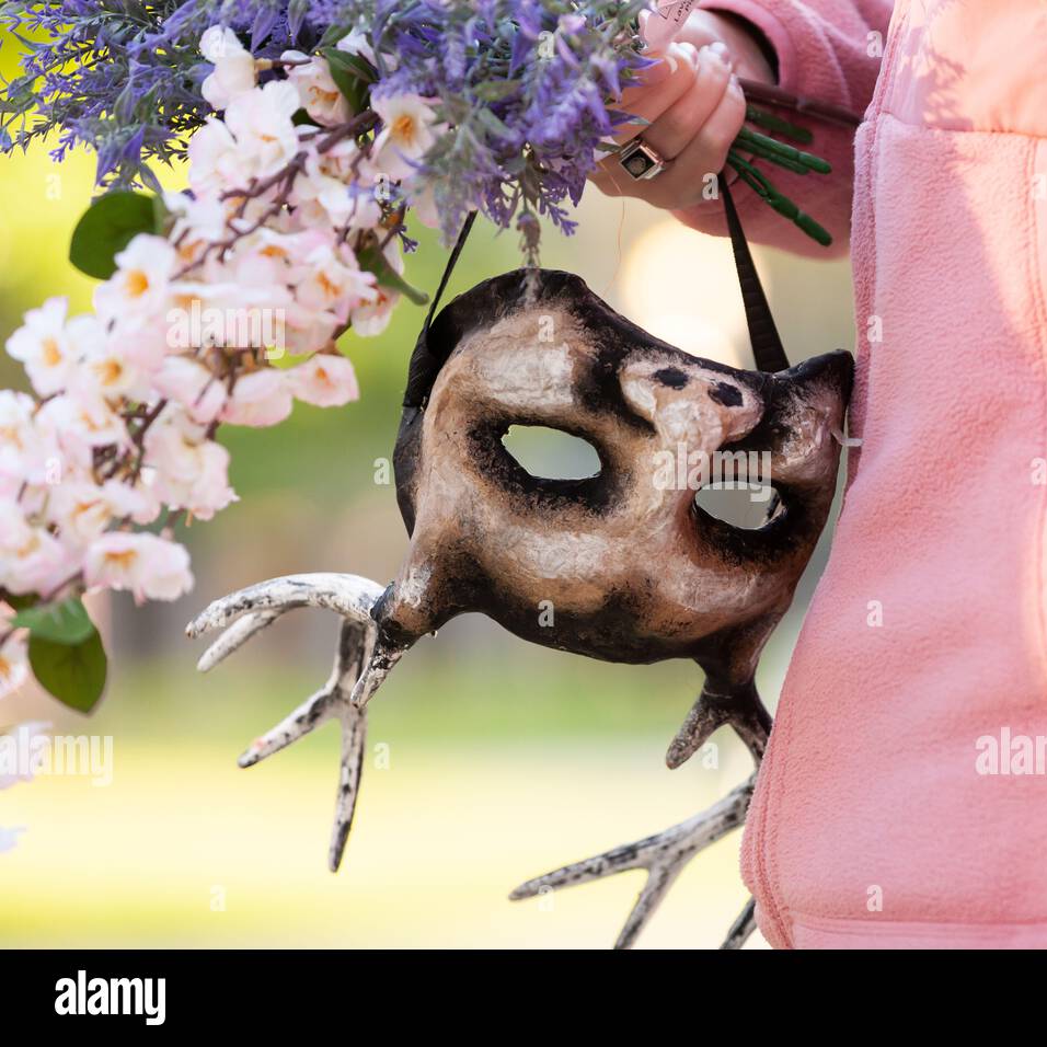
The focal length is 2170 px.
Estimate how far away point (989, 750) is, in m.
0.674
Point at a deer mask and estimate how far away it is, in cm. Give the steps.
Pixel: (583, 529)
Edges: (241, 762), (844, 352)
Size in pixels = sqrt((844 - 241)**2 + (762 - 352)**2) = 729 px
Real size ~ 24.2 cm
Depth = focal length * real size / size in pixels = 2170 * 24.2 / 729 = 72.0 cm
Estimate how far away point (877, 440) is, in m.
0.713
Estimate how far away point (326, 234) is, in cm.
64.1
